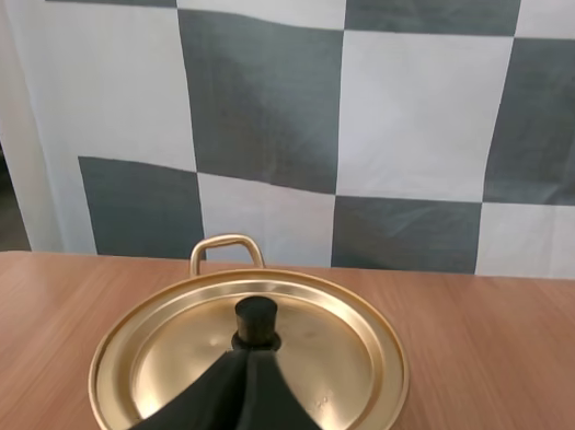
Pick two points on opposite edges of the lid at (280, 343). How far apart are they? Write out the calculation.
Real size ≈ 16.9 cm
Edges: (110, 331), (403, 352)
Size in the image = √((403 - 110)² + (352 - 331)²) = 294 px
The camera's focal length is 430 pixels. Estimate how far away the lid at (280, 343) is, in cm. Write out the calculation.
Distance = focal length · real size / size in the image = 430 · 16.9 / 294 = 24.7 cm
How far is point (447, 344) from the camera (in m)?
0.357
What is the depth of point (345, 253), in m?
0.467
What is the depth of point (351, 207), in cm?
44.8
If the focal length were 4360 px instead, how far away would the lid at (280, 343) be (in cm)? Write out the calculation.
Distance = focal length · real size / size in the image = 4360 · 16.9 / 294 = 250.6 cm
